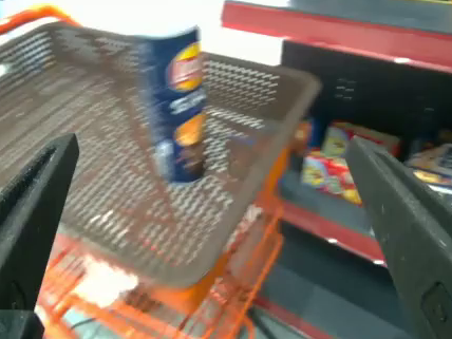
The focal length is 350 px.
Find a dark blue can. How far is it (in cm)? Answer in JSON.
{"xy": [171, 61], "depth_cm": 31.5}
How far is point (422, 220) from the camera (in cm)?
8.5
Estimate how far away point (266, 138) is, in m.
0.48
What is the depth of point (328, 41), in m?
0.48
